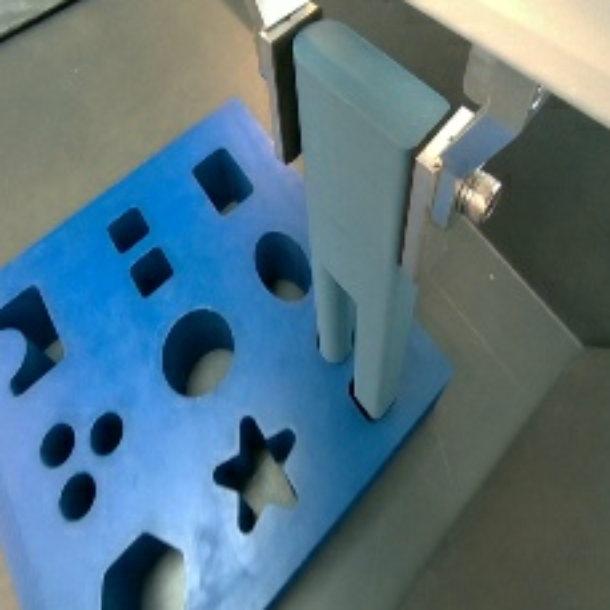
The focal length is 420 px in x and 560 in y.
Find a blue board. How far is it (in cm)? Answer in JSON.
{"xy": [110, 464], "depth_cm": 22.6}
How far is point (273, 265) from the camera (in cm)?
31.0
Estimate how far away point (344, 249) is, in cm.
15.4
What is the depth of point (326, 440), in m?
0.233
